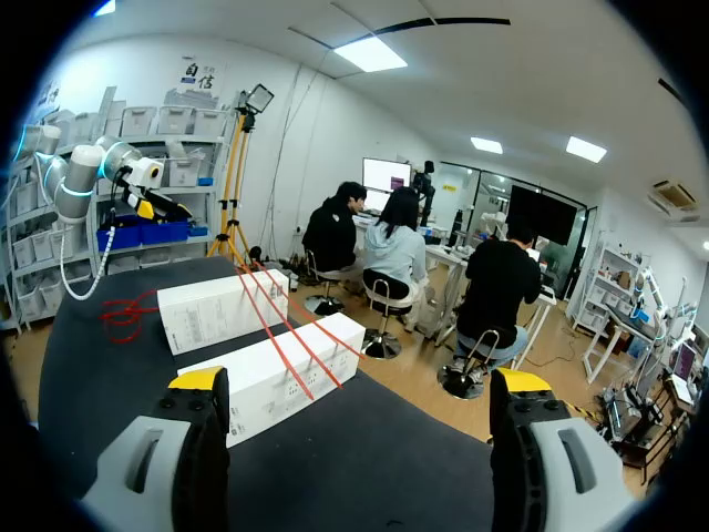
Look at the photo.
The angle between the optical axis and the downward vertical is 71 degrees.
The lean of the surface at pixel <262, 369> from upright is 88 degrees.
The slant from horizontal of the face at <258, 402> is 89 degrees.
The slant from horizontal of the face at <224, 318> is 90 degrees.
